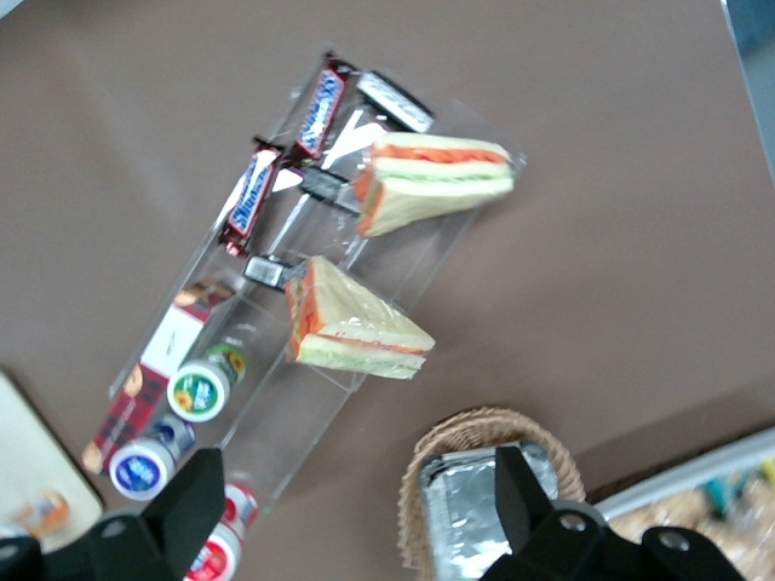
From this vantage point, how far off is the sandwich at (345, 329)? Report lengths in millimetres. No need to be exact. Digits only.
359

What's your best estimate of how long the sandwich at (345, 329) is? Report lengths in millimetres. No need to be exact. Digits only.
141

